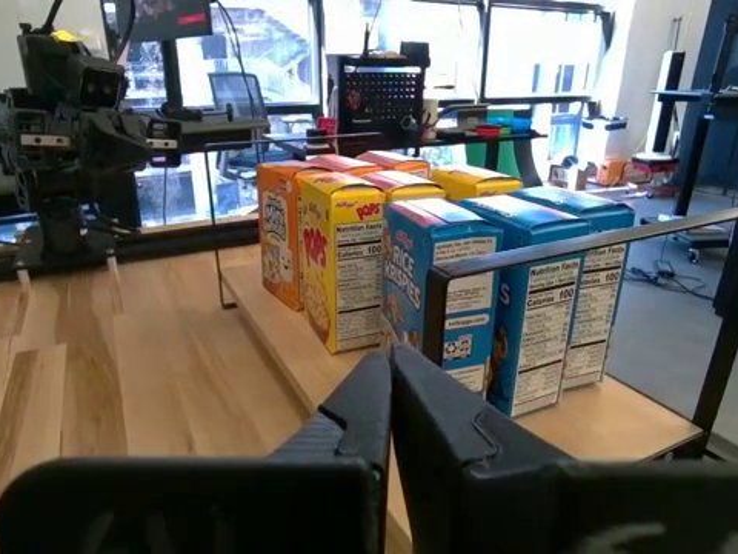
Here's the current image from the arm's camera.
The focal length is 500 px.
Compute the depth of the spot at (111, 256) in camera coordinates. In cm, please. About 66.5 cm
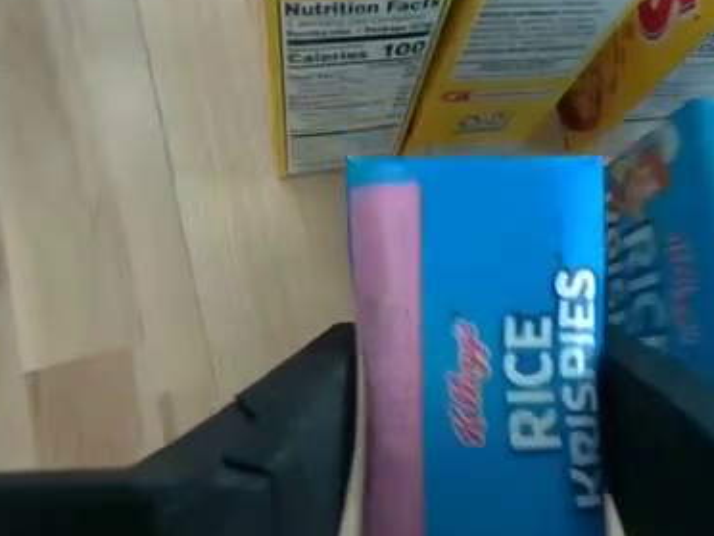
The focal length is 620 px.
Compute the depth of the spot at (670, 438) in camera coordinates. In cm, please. About 7.1 cm
